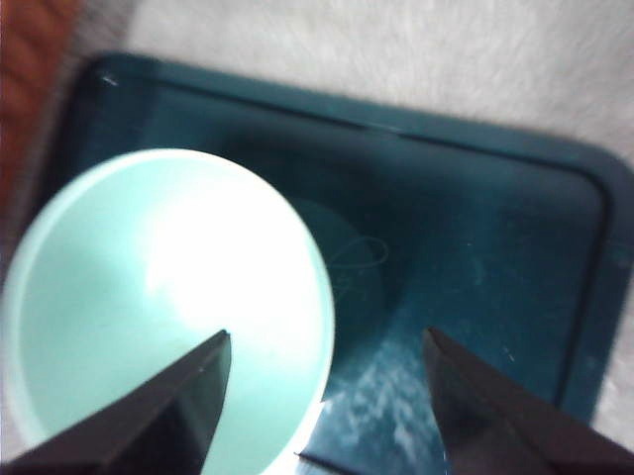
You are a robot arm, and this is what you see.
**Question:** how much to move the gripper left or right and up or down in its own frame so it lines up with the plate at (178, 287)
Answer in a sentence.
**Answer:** Shift 6.7 cm to the left and 2.2 cm down.

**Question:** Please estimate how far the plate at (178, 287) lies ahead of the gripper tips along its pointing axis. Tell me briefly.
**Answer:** Estimated 7.6 cm.

